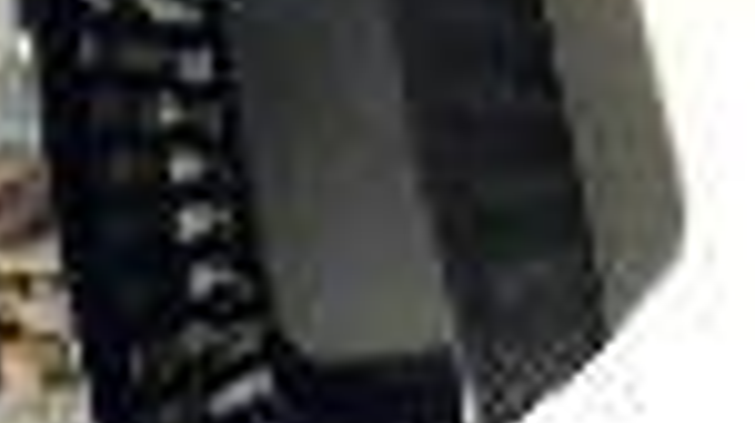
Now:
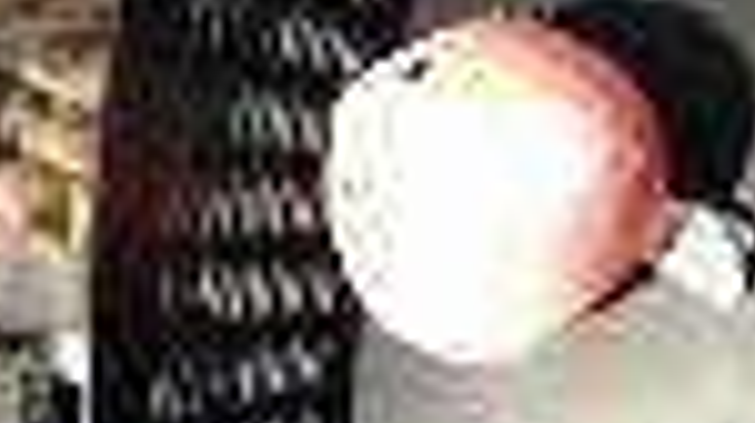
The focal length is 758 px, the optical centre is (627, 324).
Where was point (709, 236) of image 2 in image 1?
hidden
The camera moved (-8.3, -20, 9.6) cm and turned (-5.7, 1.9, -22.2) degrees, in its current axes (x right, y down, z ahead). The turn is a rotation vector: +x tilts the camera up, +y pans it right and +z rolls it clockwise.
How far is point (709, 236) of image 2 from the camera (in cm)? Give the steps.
In image 1: hidden, so can't triangulate
Estimated depth ≈ 27.3 cm
